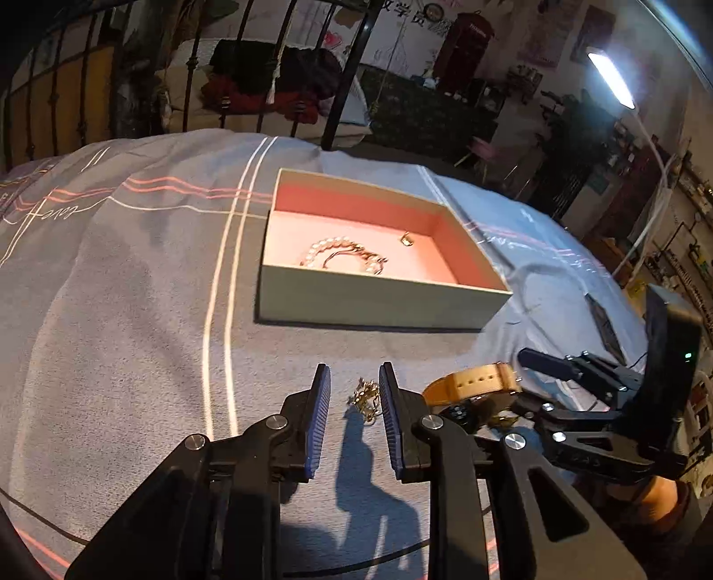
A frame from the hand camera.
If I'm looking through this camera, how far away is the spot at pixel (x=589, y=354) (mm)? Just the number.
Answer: 178
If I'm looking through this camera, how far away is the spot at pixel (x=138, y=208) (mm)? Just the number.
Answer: 194
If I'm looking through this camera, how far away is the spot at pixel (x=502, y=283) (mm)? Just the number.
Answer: 215
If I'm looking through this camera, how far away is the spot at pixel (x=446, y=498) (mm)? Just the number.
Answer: 47
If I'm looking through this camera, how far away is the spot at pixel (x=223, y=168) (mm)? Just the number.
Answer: 281
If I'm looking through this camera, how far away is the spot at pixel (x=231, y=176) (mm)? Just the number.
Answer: 280
